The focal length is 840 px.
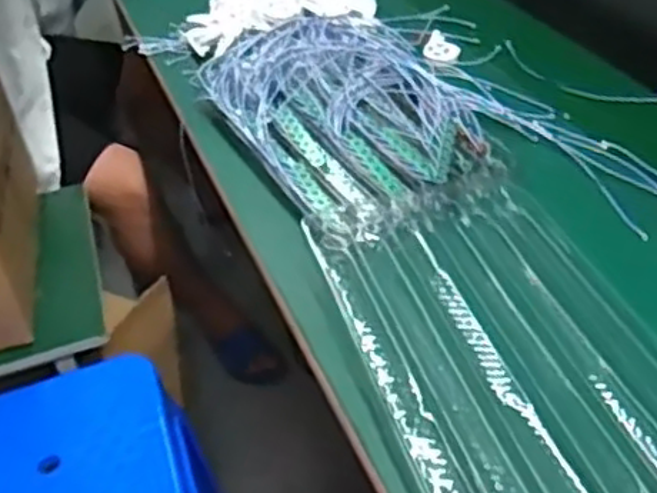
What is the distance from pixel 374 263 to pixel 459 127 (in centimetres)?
23.1

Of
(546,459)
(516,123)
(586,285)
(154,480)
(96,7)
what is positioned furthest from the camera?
(96,7)

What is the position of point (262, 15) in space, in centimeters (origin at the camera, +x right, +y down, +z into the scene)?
(-9.4, -32.7, 118.3)

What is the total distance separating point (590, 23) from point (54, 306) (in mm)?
2028

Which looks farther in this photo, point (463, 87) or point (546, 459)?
point (463, 87)

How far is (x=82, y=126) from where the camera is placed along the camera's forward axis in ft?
4.764

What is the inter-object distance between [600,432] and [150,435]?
61.0 centimetres

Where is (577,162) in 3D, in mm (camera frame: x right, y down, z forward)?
(258, -87, 855)

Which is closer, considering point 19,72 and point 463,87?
point 463,87

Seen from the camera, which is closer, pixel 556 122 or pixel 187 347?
pixel 556 122

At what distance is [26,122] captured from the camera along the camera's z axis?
56.42 inches

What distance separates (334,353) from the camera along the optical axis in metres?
0.682

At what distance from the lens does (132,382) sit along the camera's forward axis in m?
1.102

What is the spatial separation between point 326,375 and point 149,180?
0.879 m

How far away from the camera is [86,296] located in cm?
118.5

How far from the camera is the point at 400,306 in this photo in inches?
27.33

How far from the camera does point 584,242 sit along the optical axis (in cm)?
75.2

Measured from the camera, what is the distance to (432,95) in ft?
3.047

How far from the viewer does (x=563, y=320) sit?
0.677m

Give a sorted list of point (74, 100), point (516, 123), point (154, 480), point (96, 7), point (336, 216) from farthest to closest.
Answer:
1. point (96, 7)
2. point (74, 100)
3. point (154, 480)
4. point (516, 123)
5. point (336, 216)

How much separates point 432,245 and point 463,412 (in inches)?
7.21

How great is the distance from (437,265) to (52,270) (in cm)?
68.0

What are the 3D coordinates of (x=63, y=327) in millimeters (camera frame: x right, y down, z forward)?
(-361, 111, 1170)
